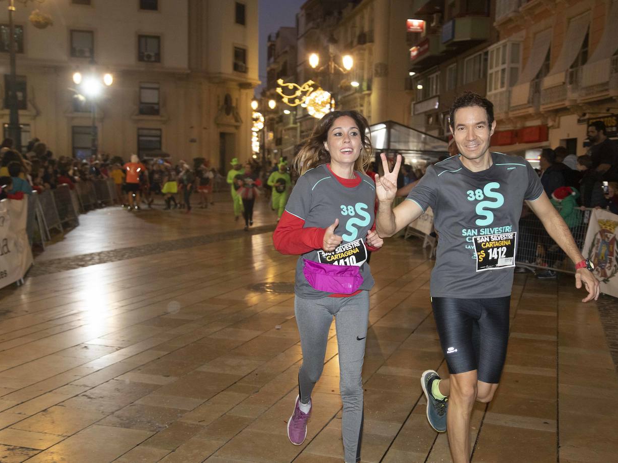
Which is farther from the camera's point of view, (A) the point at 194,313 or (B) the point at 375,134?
(B) the point at 375,134

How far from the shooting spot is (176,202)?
28885 mm

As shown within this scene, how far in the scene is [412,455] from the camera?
4.18 meters

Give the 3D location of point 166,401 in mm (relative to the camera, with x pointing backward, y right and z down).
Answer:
(-5070, -1016, 1213)

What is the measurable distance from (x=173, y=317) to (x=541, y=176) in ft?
24.9

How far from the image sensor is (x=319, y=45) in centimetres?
6912

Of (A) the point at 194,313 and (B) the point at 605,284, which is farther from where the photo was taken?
(B) the point at 605,284

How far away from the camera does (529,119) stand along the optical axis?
27.1 metres

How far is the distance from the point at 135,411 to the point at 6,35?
151 ft

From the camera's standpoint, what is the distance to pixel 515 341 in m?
7.02

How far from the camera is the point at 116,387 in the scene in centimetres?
539

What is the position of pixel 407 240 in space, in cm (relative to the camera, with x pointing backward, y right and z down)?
(-1700, 235, 21)

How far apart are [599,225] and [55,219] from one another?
12.1m

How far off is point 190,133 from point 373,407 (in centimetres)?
4475

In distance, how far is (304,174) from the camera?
406cm

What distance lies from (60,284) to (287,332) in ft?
14.2

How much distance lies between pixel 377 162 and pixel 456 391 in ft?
57.8

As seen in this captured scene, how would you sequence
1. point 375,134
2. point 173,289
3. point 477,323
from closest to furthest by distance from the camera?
point 477,323
point 173,289
point 375,134

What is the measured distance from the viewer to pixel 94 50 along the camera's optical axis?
151 ft

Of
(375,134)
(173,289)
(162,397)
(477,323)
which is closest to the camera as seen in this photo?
(477,323)

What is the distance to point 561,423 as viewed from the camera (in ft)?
15.6

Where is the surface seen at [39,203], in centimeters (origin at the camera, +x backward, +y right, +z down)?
(-1477, -559, -57)
